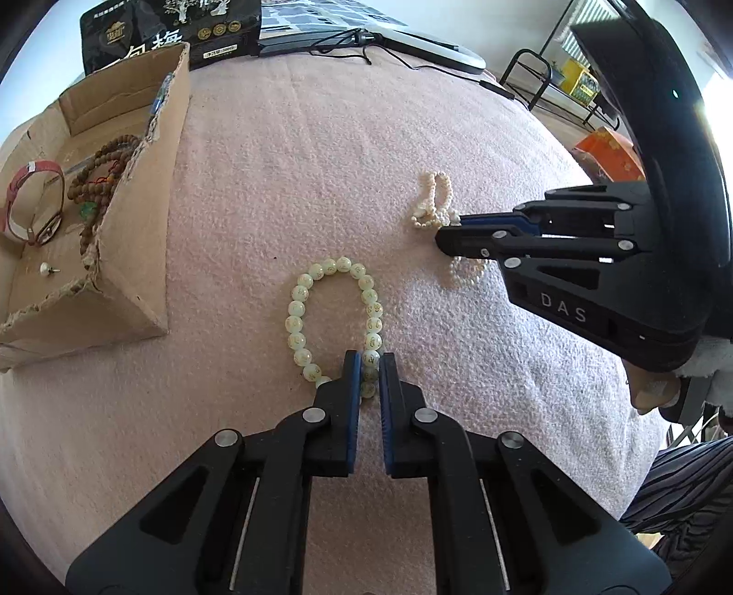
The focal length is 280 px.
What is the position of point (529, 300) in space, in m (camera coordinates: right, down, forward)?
(0.063, 0.005, 0.097)

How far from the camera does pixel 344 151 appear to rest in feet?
0.60

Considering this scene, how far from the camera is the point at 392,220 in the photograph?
0.16m

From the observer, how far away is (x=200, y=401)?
99mm

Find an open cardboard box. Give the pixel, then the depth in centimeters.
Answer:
(137, 219), 8.0 centimeters

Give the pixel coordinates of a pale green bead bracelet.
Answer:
(316,298)

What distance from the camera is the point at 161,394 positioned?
3.72 inches

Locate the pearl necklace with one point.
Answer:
(433, 201)

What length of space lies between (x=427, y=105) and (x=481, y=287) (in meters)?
0.22

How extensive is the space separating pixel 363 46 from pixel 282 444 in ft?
1.62

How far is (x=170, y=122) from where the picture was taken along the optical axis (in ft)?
0.37

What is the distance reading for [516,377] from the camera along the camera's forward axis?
139 mm

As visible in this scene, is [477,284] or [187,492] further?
[477,284]

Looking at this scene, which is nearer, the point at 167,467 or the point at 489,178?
the point at 167,467

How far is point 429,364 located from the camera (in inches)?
5.17

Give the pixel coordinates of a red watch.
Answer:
(27, 201)

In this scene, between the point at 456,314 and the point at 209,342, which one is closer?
the point at 209,342

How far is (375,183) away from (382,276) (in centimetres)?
6.8

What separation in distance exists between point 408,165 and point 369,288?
109 millimetres

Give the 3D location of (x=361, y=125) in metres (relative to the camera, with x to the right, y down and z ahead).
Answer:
(-0.006, -0.134, 0.205)

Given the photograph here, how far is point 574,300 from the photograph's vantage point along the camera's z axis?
3.00 inches
